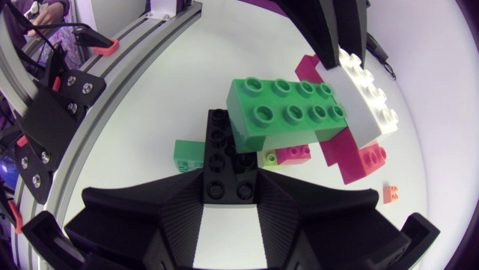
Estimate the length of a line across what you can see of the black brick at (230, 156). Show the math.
True span ≈ 2.9 cm
Edges: (204, 156), (255, 157)
Span in pixels = √((255 - 204)² + (157 - 156)²) = 51 px
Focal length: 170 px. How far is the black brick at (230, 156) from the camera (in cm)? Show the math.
Distance = focal length × true span / span in pixels = 170 × 2.9 / 51 = 9.7 cm
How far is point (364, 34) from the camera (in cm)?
8.6
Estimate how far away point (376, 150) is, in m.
0.079
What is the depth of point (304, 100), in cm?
8.2
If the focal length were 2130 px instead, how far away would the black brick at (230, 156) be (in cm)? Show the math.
Distance = focal length × true span / span in pixels = 2130 × 2.9 / 51 = 121.1 cm
